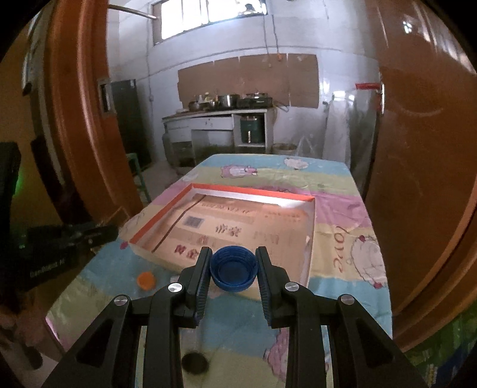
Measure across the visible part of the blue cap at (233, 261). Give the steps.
Physical size ≈ 3.0 cm
Opposite edges: (233, 245), (233, 292)
Apparent size = 292 − 245 = 47 px
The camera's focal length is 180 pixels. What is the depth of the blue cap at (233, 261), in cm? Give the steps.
Depth = focal length × physical size ÷ apparent size = 180 × 3.0 ÷ 47 = 11.5 cm
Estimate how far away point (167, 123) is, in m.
1.917
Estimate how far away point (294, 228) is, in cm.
32.1
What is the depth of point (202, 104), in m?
1.730
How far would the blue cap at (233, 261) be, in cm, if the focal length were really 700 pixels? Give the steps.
Depth = focal length × physical size ÷ apparent size = 700 × 3.0 ÷ 47 = 44.7 cm
